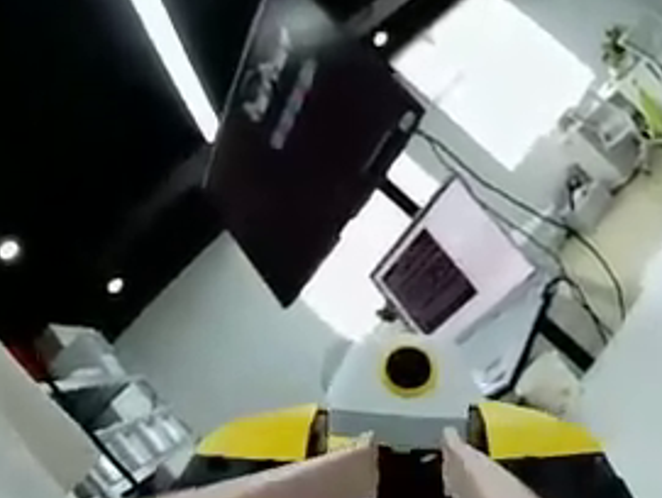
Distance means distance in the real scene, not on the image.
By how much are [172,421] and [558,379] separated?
113.96 inches

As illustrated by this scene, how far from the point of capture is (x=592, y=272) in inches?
135.08

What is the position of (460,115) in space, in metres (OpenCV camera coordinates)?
(1.329, -1.364, 5.076)

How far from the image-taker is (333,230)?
90.4cm

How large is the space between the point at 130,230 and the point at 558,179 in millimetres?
4067

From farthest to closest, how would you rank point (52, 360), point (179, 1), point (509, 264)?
point (52, 360) → point (179, 1) → point (509, 264)

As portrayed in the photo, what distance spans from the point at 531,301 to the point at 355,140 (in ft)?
1.273

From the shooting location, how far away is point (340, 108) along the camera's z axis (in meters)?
0.766

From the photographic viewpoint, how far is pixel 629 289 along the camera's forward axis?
8.656 ft

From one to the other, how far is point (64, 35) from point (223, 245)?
8.755 ft

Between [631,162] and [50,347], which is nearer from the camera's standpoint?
[50,347]

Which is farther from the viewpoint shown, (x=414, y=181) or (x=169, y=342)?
(x=414, y=181)

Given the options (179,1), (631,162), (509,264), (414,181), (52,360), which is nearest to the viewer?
(509,264)

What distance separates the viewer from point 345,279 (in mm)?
4546

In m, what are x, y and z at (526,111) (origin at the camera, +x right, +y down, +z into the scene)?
(2.027, -1.413, 4.959)

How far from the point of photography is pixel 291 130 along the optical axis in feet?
2.871

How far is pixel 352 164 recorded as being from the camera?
798mm

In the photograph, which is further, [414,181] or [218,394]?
[414,181]

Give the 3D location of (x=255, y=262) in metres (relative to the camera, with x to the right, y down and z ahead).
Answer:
(-0.171, 0.033, 1.160)

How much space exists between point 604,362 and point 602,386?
5.7 cm

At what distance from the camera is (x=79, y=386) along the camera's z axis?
2490 millimetres

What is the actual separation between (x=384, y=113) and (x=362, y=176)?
12.1 cm

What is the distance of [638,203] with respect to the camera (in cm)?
351.9
